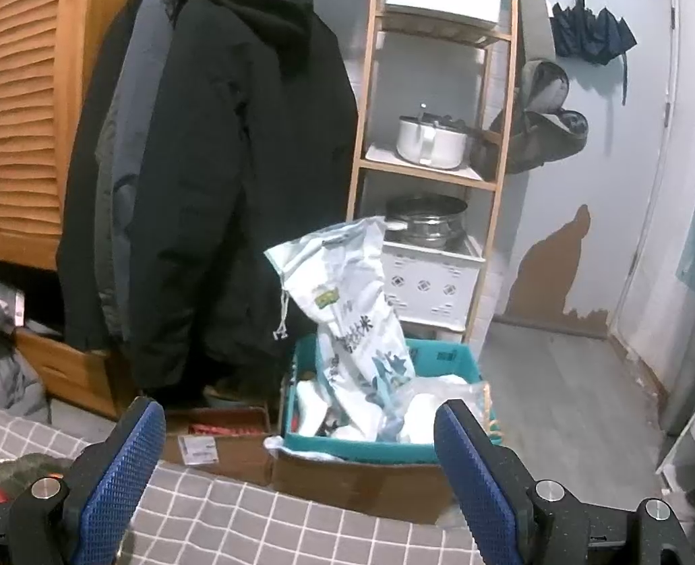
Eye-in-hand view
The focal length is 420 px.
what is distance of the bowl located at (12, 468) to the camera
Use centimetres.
36.0 cm
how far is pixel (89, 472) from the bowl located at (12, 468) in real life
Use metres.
0.508 m
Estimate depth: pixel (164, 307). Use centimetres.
62.1 cm
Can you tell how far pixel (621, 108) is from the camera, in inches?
52.0 in
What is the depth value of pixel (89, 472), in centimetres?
6.9 cm
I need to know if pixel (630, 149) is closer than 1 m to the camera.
no
